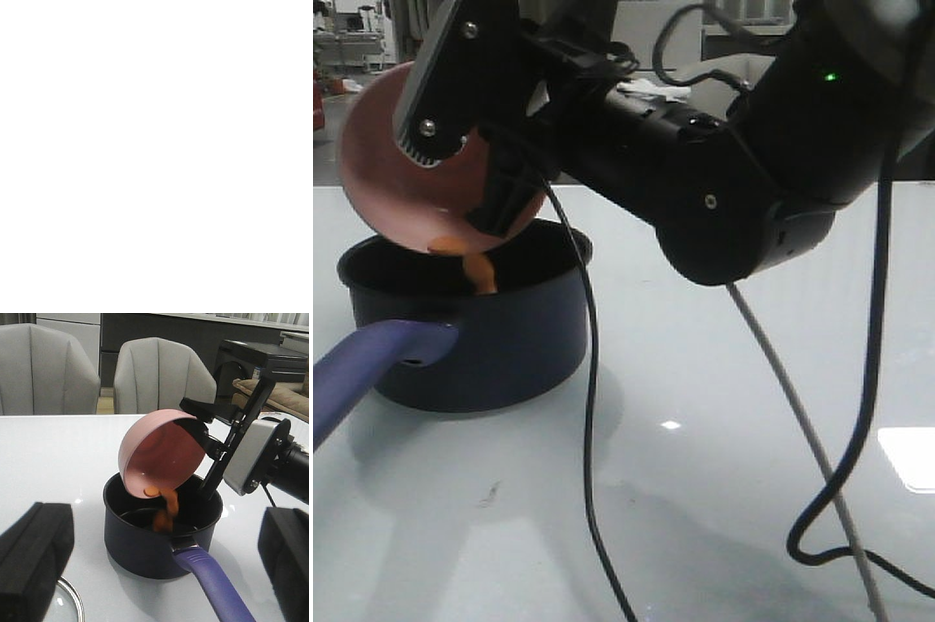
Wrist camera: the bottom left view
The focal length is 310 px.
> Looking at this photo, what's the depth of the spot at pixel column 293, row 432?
Close to 97.9 centimetres.
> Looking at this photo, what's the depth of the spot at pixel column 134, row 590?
Close to 41.0 centimetres.
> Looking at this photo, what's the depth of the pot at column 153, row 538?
Close to 38.3 centimetres.
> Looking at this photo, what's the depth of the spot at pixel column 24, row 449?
Close to 70.1 centimetres.
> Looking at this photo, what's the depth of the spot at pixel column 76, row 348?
Close to 126.0 centimetres.
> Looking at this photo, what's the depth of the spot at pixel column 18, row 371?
Close to 122.6 centimetres.
